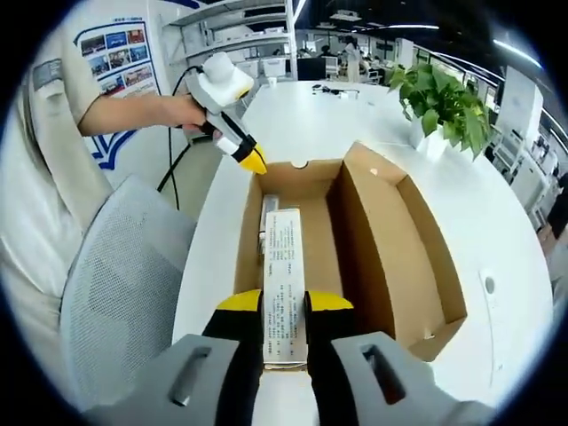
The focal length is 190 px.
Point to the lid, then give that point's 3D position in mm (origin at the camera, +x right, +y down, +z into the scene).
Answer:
(400,239), at (166, 42, 227)

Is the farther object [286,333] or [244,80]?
[244,80]

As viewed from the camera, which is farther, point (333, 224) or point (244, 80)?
point (333, 224)

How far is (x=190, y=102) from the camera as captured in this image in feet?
0.689

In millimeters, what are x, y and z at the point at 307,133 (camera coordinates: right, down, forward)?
(75, -246, 567)

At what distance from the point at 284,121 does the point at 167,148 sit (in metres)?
1.740

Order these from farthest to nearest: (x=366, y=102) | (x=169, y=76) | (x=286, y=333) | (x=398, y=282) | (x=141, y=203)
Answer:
1. (x=169, y=76)
2. (x=366, y=102)
3. (x=141, y=203)
4. (x=398, y=282)
5. (x=286, y=333)

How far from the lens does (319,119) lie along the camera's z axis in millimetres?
649

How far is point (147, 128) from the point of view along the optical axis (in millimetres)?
1349

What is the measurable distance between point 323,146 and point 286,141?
11.4 centimetres

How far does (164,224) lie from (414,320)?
39.8cm

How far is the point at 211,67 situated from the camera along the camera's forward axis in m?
0.174

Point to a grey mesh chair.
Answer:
[124, 265]

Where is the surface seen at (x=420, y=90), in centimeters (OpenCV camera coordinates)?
(35.7, -31.4, 31.5)

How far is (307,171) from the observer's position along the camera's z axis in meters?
0.314

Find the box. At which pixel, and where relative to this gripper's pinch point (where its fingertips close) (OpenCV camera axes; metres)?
(292, 191), offset (0.004, -0.089, 0.215)

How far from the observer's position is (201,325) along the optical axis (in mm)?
217

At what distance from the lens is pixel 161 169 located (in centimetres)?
169.1

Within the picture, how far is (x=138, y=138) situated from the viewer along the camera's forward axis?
4.079 feet

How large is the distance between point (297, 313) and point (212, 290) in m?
0.203
